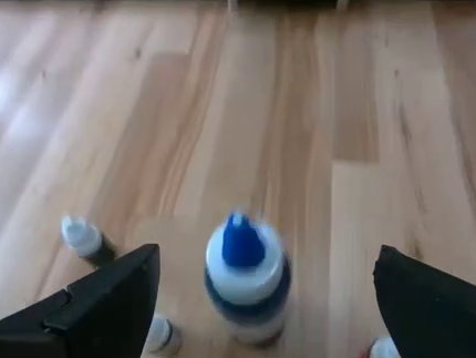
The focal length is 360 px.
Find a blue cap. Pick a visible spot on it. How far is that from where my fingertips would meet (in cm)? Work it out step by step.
Where the fingertips would meet: pixel (274, 265), depth ≈ 11.0 cm
Blue cap: pixel (244, 247), depth ≈ 11.5 cm
Ahead = object depth - fingertip depth = 11.5 - 11.0 = 0.5 cm
Right of the fingertips ≈ -0.9 cm
Down from the fingertips ≈ -0.5 cm
Total distance = sqrt(ahead^2 + right^2 + down^2) = sqrt(0.5^2 + (-0.9)^2 + (-0.5)^2) = 1.1 cm
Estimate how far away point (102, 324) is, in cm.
6.9
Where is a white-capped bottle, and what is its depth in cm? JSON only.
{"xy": [249, 273], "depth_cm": 12.2}
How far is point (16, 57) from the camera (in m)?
0.348
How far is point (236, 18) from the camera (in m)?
0.352
